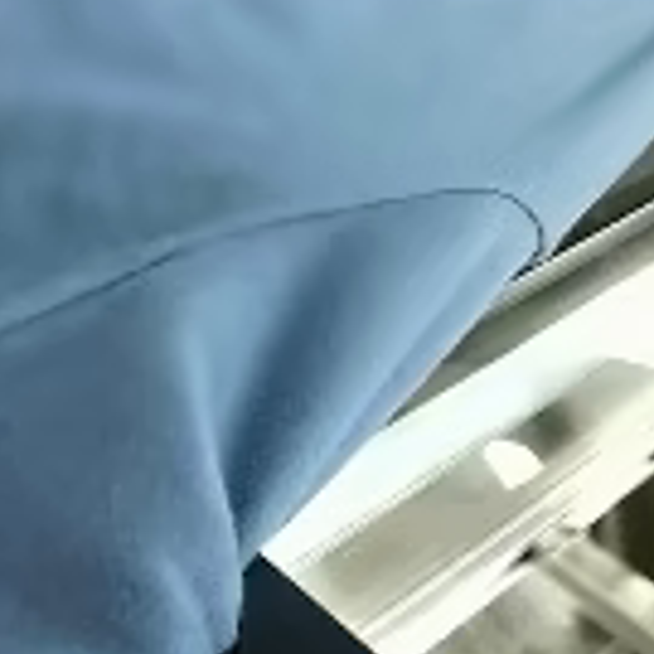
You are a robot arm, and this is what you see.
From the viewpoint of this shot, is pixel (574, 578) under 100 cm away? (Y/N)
Y

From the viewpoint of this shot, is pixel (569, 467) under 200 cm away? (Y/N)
Y

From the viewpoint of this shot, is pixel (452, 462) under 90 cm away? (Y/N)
Y

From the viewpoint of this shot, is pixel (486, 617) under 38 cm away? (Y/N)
N

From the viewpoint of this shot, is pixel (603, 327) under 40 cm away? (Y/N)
N

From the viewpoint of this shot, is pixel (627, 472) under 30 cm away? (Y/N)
N

